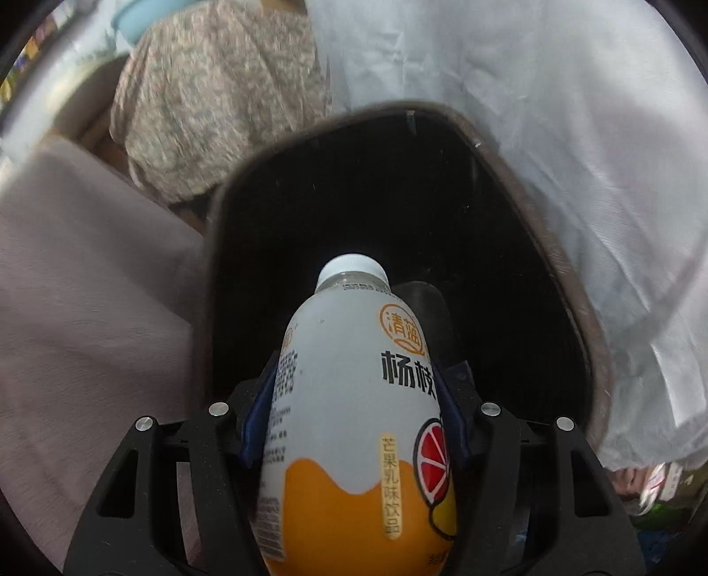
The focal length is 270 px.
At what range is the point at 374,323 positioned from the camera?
0.295 ft

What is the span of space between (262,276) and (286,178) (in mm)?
93

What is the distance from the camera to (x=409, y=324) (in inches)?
3.88

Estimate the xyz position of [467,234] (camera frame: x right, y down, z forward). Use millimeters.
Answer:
(103, -47, 233)

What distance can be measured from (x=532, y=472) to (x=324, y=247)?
29.0cm

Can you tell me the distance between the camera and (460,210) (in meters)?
0.226

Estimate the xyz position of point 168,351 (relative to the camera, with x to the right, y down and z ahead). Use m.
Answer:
(-0.135, 0.047, 0.159)

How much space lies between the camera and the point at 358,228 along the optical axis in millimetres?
304

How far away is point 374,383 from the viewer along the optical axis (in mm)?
72

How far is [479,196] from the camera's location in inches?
7.03

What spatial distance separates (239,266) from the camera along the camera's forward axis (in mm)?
187

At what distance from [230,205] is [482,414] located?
209 millimetres

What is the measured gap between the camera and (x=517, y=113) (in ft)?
0.419

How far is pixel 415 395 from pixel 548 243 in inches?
4.20

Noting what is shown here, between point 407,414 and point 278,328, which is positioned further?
point 278,328

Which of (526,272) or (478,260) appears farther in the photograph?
(478,260)

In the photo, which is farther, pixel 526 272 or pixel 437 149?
pixel 437 149

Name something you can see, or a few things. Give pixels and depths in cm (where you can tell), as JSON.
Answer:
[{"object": "dark bin", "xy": [592, 336]}, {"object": "drink bottle", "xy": [354, 420], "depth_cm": 6.2}]
